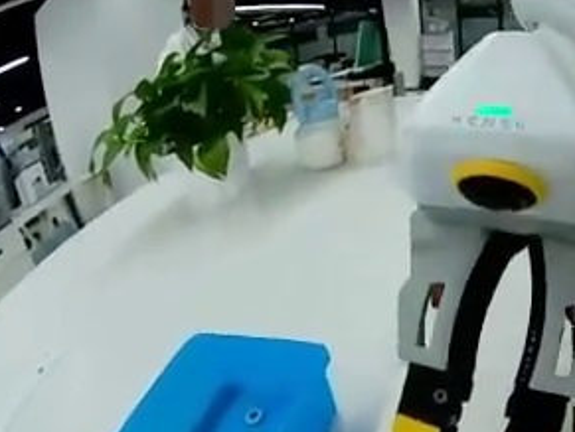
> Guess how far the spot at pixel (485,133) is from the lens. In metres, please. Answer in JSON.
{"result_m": 0.095}
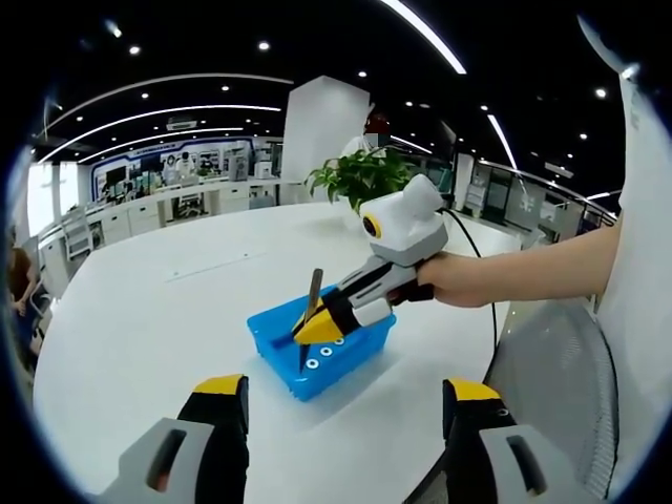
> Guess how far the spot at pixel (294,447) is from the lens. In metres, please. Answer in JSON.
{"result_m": 0.166}
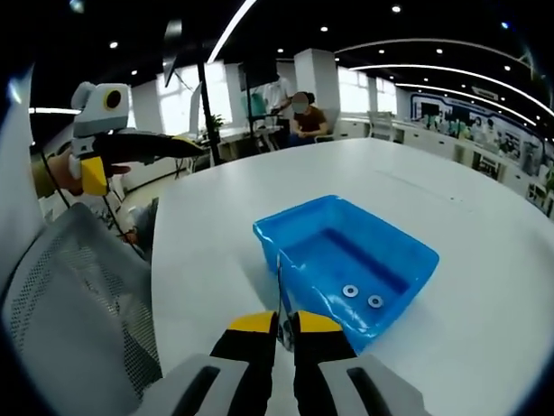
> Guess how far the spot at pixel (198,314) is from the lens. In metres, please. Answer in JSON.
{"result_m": 0.167}
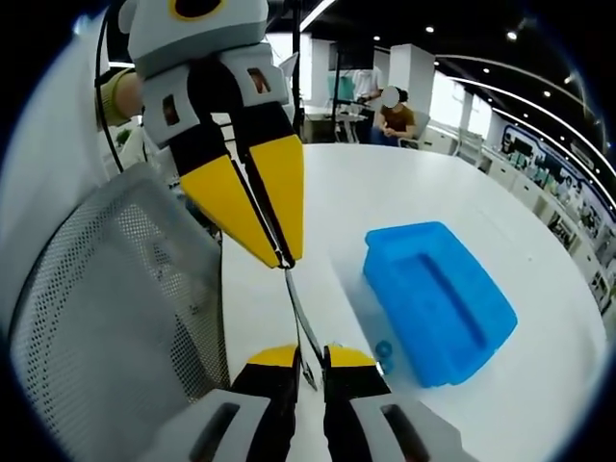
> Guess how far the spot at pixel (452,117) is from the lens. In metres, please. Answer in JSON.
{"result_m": 3.614}
